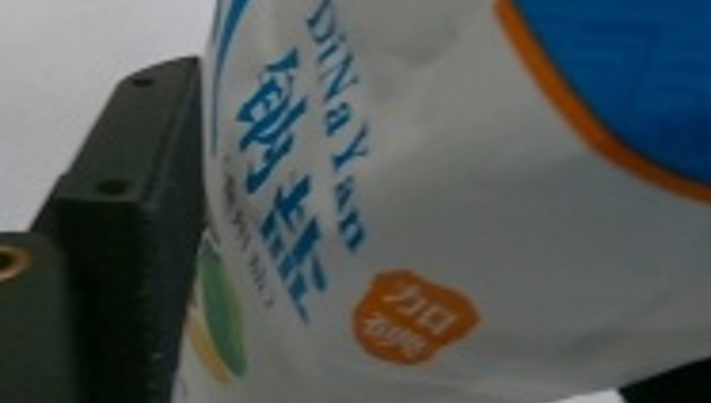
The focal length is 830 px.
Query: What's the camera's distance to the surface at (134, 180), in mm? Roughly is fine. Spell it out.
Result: Seventy-nine millimetres.
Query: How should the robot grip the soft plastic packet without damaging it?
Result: Close on it gently and evenly, keeping sharp edges away so the plastic doesn't tear.
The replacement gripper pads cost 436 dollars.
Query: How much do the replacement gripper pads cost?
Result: 436 dollars.
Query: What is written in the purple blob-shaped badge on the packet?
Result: The badge is orange, not purple; it has white Chinese characters.
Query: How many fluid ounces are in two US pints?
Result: 32 fluid ounces.
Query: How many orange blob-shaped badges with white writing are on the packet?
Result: Just one.
